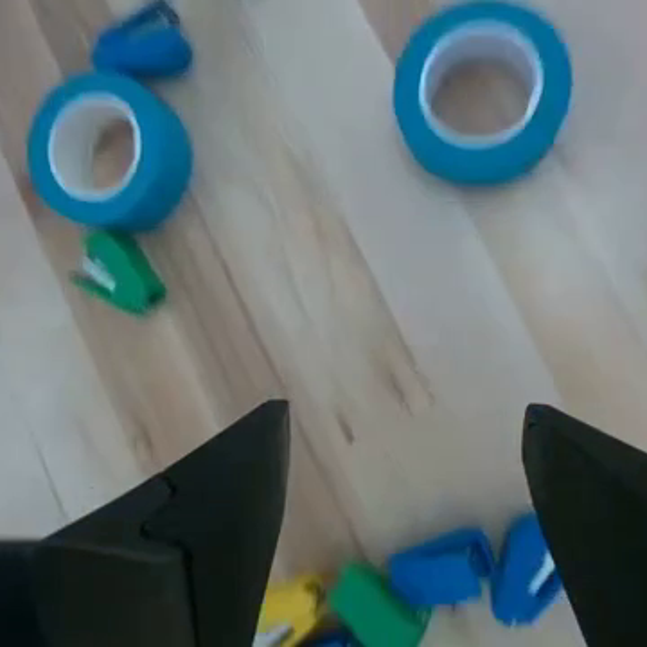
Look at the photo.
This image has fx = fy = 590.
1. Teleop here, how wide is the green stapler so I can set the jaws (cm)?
roughly 3.8 centimetres
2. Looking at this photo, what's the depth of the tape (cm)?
roughly 22.4 centimetres
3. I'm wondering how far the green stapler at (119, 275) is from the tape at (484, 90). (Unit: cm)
roughly 16.4 centimetres
